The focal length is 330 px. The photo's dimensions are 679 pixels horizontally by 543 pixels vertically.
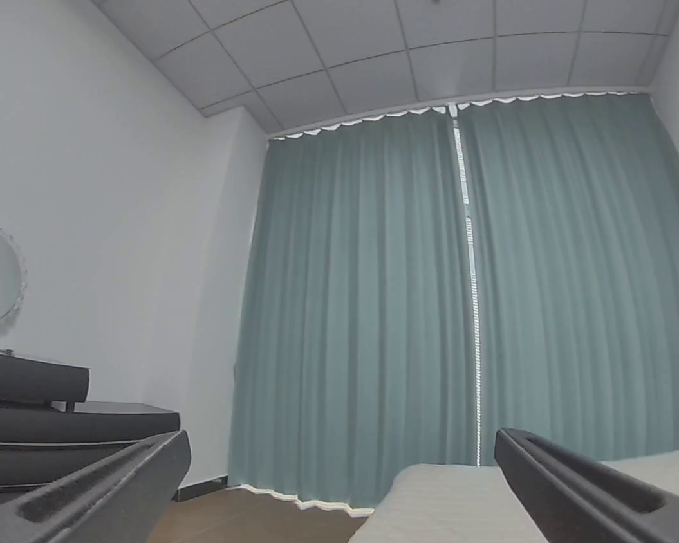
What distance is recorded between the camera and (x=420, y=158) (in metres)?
2.353

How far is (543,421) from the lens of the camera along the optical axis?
1.547 m

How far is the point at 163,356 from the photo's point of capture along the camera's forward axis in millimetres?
1979

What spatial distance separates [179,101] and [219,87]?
35.5cm

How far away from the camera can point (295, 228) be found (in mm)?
2535

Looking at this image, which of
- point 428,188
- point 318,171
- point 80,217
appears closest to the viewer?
point 80,217

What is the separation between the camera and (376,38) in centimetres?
193.5

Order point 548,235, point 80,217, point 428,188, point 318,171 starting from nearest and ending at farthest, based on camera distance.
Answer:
point 80,217 < point 548,235 < point 428,188 < point 318,171

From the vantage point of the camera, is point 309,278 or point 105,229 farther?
point 309,278

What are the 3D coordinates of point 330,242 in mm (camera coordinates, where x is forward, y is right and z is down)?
(2385, -66, -205)

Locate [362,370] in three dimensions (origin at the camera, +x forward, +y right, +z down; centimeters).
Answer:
(200.8, 14.2, 61.5)

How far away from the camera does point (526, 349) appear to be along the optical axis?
170.3cm

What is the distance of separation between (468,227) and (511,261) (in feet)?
1.153

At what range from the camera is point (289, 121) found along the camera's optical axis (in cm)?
277.0

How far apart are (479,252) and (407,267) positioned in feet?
1.542

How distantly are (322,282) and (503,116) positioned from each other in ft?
6.071

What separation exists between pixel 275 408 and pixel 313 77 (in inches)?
94.37

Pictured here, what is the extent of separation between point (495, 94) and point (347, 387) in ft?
7.980

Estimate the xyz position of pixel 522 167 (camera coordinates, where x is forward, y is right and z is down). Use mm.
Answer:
(2052, 1249, -716)

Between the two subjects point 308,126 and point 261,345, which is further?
point 308,126

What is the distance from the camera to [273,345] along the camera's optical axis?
2272 mm

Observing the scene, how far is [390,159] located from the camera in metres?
2.441

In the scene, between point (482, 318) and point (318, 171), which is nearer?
point (482, 318)
